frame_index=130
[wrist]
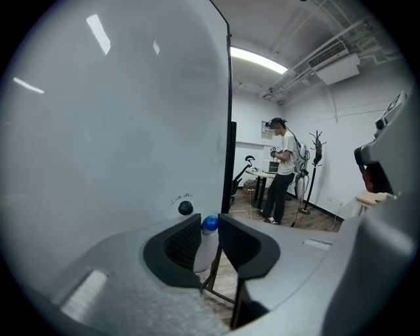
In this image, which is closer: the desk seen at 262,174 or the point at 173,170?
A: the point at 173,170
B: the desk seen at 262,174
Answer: A
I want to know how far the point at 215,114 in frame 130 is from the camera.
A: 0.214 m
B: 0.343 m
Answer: A
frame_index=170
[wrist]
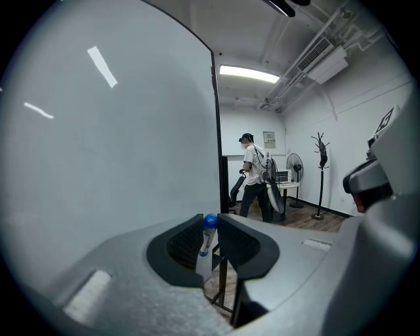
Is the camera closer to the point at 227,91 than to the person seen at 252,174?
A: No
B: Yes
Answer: A
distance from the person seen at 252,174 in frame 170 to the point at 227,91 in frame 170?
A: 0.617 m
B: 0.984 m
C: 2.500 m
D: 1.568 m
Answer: C
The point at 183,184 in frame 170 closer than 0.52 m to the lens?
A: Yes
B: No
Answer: A
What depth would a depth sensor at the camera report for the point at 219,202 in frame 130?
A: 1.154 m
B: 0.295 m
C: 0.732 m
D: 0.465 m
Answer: B
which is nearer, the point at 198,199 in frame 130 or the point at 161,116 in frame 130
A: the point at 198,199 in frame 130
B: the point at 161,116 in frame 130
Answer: B
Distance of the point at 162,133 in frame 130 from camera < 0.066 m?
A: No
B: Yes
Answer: A
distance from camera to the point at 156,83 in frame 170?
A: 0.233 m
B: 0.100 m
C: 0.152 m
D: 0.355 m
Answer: C
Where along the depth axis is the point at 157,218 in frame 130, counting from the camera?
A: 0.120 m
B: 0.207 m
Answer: A
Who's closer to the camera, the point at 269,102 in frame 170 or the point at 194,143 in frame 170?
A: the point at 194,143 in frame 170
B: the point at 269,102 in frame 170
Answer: A
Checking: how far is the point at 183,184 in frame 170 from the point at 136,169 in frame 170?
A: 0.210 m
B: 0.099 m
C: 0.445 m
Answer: B
